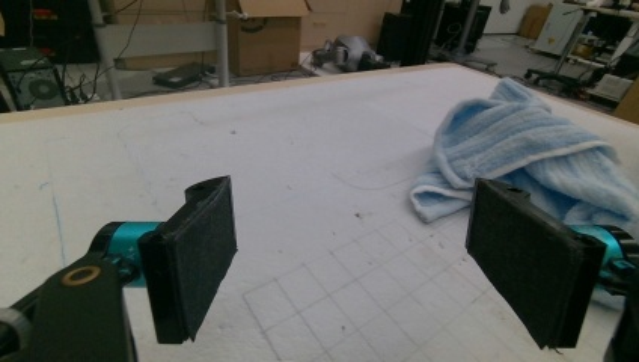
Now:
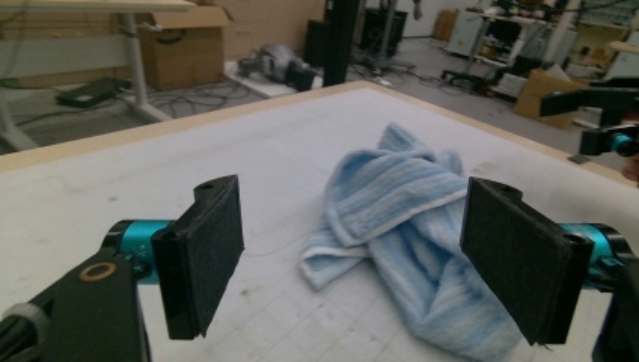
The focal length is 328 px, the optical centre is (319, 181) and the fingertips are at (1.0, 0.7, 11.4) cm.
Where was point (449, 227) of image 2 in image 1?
[573, 176]
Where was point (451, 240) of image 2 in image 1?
[578, 186]
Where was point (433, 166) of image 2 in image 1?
[554, 117]
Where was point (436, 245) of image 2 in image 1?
[557, 192]
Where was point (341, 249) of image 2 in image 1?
[450, 190]
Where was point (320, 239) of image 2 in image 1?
[428, 179]
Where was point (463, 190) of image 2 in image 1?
[591, 142]
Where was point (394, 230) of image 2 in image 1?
[508, 176]
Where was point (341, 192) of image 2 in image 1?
[449, 140]
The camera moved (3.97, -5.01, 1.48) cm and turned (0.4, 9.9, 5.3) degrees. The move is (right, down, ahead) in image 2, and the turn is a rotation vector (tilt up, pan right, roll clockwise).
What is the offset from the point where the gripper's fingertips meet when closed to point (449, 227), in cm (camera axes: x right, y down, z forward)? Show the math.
Same point in image 1: (573, 176)
Lens distortion: small
Corrected for the turn = (573, 176) rotated by (-0.4, -9.9, -5.3) degrees = (491, 160)
Disparity in y = 160 - 227 = -67 px
Pixels from centre = 160 - 181 = -21 px
Depth = (focal length · move down - pixels from centre · move ahead) / disparity = (328 · (-5.01) - (-21) · 1.48) / (-67) = (-1643.28 - (-31.08)) / (-67) = -1612.2 / (-67) = 24.1 cm
Right of the camera = (x - centre x) · depth / focal length = (449 - 319) · 24.1 / 328 = 9.6 cm
Down from the camera = (y - centre y) · depth / focal length = (227 - 181) · 24.1 / 328 = 3.4 cm
From the fingertips = (right, down, depth) - fingertips = (9.6, 3.4, 24.1) - (1.0, 0.7, 11.4) = (8.6, 2.7, 12.7) cm
Between the fingers? no
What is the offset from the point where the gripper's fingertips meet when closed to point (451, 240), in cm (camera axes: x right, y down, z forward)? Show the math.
Same point in image 1: (578, 186)
Lens distortion: small
Corrected for the turn = (578, 186) rotated by (-0.4, -9.9, -5.3) degrees = (496, 169)
Disparity in y = 169 - 240 = -71 px
Pixels from centre = 169 - 181 = -12 px
Depth = (focal length · move down - pixels from centre · move ahead) / disparity = (328 · (-5.01) - (-12) · 1.48) / (-71) = (-1643.28 - (-17.76)) / (-71) = -1625.52 / (-71) = 22.9 cm
Right of the camera = (x - centre x) · depth / focal length = (451 - 319) · 22.9 / 328 = 9.2 cm
Down from the camera = (y - centre y) · depth / focal length = (240 - 181) · 22.9 / 328 = 4.1 cm
From the fingertips = (right, down, depth) - fingertips = (9.2, 4.1, 22.9) - (1.0, 0.7, 11.4) = (8.2, 3.4, 11.5) cm
Between the fingers? no
